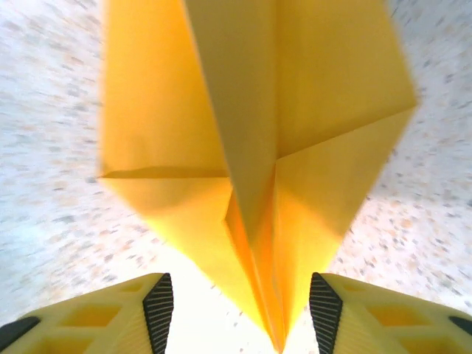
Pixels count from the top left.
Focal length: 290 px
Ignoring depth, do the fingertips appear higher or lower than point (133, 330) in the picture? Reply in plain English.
In the picture, the fingertips appear higher than point (133, 330).

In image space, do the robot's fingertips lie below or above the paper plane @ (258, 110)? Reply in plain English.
The robot's fingertips appear below the paper plane @ (258, 110) in the photo.

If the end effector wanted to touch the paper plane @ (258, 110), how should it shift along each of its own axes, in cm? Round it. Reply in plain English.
1 cm to the right, 5 cm up and 3 cm forward, relative to the hand.

